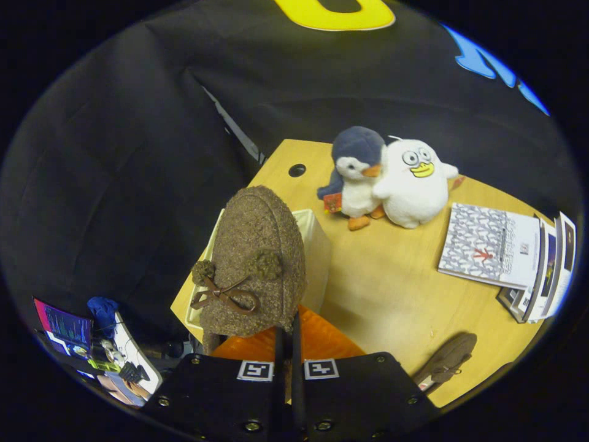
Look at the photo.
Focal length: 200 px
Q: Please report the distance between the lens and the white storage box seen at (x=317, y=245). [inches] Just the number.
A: 13.0
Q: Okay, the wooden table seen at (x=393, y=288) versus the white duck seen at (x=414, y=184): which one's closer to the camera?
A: white duck
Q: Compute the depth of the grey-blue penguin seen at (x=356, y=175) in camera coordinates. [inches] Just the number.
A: 12.6
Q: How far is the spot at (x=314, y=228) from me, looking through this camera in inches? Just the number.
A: 12.2
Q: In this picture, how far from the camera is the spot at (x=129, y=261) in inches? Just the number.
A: 26.2
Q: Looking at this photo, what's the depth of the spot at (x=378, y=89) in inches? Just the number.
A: 15.2
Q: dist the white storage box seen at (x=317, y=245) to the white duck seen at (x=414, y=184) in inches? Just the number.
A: 8.3
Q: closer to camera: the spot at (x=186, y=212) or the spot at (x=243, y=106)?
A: spot at (x=243, y=106)
